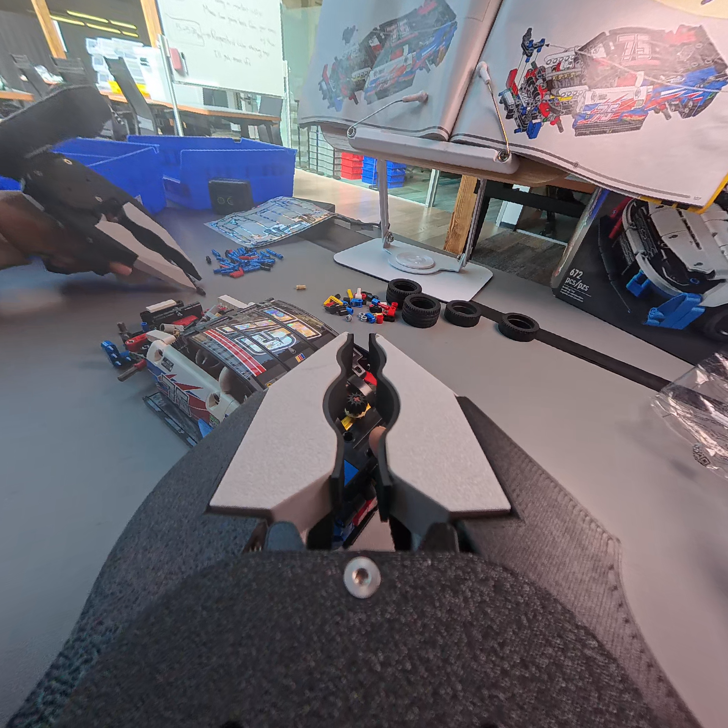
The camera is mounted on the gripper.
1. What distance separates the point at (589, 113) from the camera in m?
approx. 0.291 meters
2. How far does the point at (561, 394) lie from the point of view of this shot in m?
approx. 0.283 meters
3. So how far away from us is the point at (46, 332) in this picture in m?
approx. 0.286 meters
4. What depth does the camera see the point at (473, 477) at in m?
approx. 0.070 meters
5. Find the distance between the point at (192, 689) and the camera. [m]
approx. 0.039 meters
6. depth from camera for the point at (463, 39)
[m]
approx. 0.310 meters
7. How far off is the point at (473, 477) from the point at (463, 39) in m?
approx. 0.436 meters
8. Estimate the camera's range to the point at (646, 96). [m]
approx. 0.282 meters
